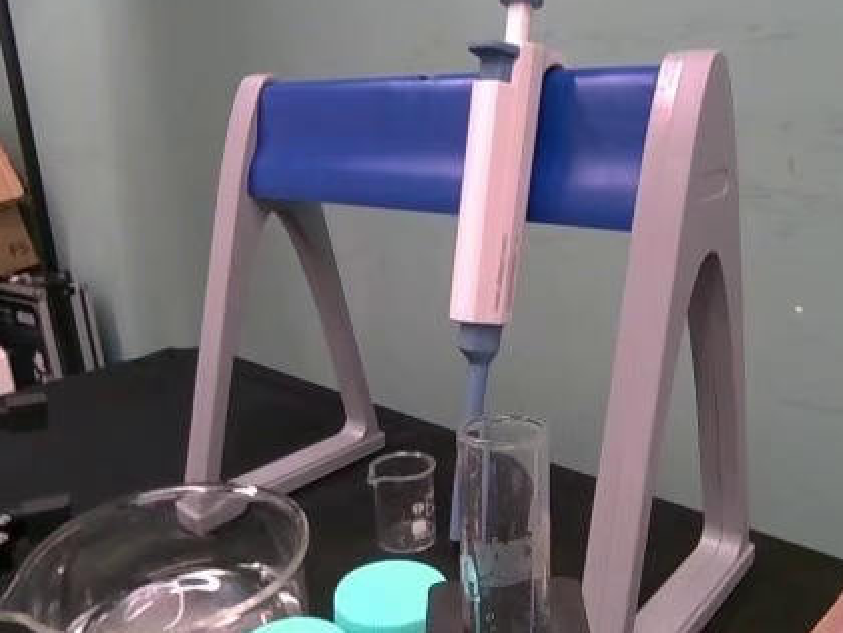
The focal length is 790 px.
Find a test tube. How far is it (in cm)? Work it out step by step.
Location: (502, 537)
Opposite edges: (462, 592), (549, 589)
Size in the image = sqrt((549 - 462)^2 + (592 - 589)^2) = 87 px
Physical size: about 1.7 cm
Distance from the camera = focal length * physical size / size in the image = 790 * 1.7 / 87 = 15.4 cm
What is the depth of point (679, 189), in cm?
30.3
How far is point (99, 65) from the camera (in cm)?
143.9
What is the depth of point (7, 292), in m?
1.675
